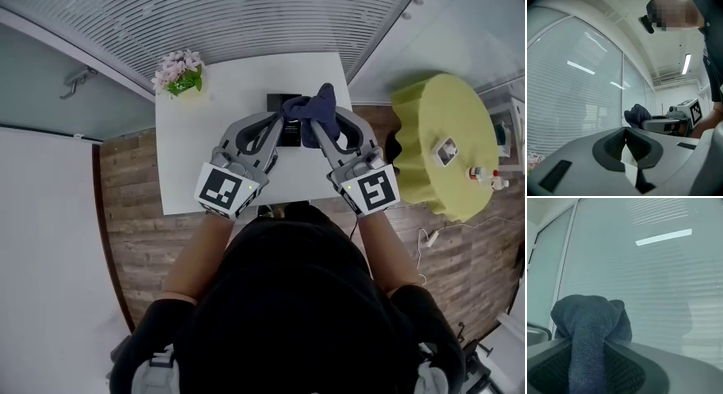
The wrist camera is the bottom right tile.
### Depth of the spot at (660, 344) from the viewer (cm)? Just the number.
46.8

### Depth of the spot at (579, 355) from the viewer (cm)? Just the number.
8.8

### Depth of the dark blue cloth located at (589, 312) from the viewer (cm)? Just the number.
10.1

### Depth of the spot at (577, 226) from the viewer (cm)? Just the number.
81.3

